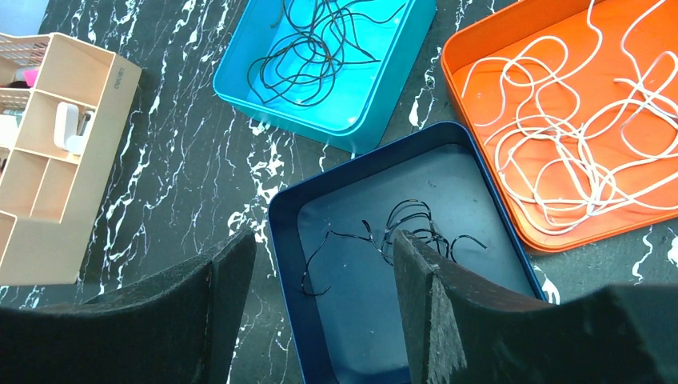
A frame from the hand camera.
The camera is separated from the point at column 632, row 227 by 23.3 centimeters.
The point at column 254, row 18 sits 38.6 centimeters from the camera.
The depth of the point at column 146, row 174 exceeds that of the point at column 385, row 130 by 11.9 centimeters.
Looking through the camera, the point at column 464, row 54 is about 30.3 centimeters away.
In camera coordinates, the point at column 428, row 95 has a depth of 33.6 centimeters.
